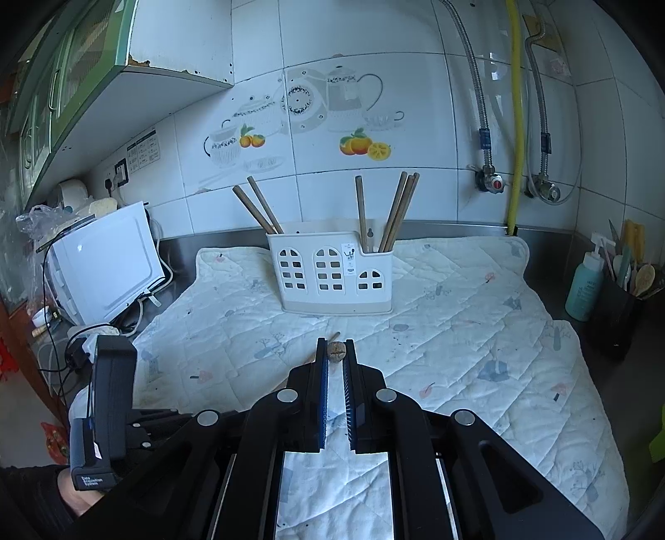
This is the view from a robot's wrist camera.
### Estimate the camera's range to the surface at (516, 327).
0.322 m

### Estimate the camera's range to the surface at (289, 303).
0.441 m

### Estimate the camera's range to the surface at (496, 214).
0.441 m

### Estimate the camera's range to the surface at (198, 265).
0.622 m

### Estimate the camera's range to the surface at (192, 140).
0.504 m

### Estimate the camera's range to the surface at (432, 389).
0.263 m

